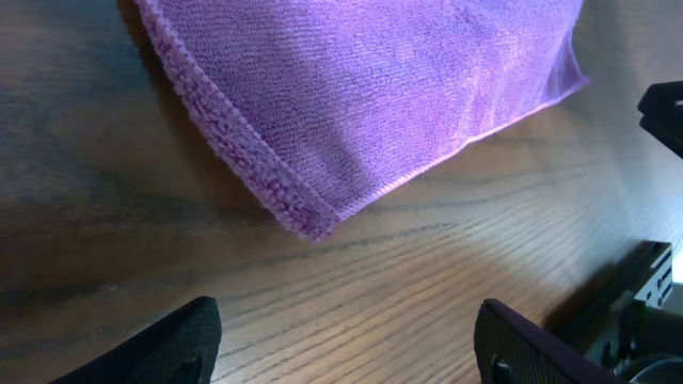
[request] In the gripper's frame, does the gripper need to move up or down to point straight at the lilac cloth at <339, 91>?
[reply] up
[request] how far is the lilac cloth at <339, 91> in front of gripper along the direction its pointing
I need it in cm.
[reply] 6.3 cm
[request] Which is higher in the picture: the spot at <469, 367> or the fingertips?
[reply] the fingertips
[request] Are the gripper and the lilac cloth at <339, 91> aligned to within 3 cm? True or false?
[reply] false
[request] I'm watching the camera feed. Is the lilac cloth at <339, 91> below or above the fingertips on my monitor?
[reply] above
